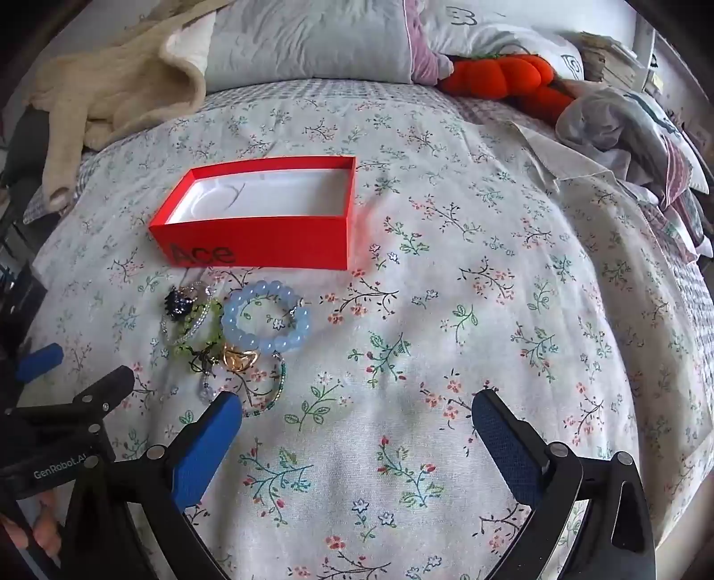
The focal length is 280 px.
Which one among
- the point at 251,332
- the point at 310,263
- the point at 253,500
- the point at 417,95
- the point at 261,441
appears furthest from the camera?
the point at 417,95

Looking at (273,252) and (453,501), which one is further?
(273,252)

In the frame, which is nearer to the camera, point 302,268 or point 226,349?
point 226,349

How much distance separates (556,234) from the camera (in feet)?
0.839

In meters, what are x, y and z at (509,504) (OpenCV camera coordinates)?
(0.100, 0.126, 0.128)

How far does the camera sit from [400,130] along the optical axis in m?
0.369

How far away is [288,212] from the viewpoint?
0.695 ft

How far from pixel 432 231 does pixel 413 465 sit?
0.205 metres

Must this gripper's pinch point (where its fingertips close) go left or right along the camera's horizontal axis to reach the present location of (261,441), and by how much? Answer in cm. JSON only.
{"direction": "left", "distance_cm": 6.0}

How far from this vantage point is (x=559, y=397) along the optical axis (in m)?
0.164

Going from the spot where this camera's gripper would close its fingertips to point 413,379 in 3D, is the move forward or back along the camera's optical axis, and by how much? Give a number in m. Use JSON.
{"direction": "forward", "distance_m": 0.054}

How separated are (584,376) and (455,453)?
13.6cm

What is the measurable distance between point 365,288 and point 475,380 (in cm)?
10.9

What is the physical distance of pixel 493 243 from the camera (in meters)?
0.250

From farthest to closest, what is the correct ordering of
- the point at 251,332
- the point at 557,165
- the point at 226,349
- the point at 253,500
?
1. the point at 557,165
2. the point at 251,332
3. the point at 226,349
4. the point at 253,500

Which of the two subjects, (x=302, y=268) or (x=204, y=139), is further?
(x=204, y=139)

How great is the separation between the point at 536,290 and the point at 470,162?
0.256m

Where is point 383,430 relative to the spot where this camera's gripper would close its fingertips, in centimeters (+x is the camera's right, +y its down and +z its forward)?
(1.5, 3.7, 3.3)

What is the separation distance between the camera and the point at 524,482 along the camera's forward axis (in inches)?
2.38

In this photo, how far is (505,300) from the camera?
0.211 meters

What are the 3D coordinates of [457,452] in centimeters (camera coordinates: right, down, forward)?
(6.3, 8.8, 15.2)

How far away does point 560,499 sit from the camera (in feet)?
0.139

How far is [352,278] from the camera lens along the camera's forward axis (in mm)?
221

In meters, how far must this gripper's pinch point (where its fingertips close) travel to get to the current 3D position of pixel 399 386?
0.060

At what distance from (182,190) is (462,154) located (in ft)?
1.287

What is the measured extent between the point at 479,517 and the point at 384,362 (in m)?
0.127

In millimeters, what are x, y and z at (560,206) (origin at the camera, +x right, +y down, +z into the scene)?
(308, -163, 312)
